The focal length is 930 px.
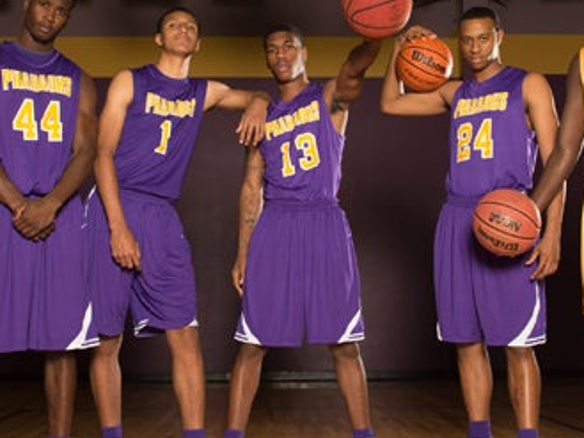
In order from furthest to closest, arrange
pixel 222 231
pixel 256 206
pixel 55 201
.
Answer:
pixel 222 231, pixel 256 206, pixel 55 201

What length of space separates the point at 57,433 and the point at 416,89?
1.92m

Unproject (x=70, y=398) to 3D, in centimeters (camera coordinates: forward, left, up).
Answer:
(346, 82, -67)

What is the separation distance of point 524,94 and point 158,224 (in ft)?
5.00

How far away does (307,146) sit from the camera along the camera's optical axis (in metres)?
3.86

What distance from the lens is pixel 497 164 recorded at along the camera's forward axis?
365cm

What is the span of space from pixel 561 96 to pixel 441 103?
5.01m

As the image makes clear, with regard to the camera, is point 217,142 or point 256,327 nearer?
point 256,327

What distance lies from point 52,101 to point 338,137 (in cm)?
121

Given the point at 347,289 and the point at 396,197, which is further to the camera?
the point at 396,197

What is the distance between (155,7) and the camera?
28.1ft

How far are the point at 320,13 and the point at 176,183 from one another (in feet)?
17.0

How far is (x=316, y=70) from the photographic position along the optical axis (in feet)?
28.0

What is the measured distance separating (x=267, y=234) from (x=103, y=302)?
2.35ft

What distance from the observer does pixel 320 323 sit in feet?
12.3

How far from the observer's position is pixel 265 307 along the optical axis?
3.75 metres

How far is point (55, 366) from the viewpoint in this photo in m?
3.41

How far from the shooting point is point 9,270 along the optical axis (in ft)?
10.7

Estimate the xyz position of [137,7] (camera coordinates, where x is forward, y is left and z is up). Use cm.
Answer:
(857, 142, 194)

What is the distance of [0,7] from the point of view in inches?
338

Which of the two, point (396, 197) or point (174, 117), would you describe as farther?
point (396, 197)

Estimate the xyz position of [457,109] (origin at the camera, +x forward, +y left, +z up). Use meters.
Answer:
(3.81, -0.68, 0.45)

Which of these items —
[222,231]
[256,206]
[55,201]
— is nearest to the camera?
[55,201]
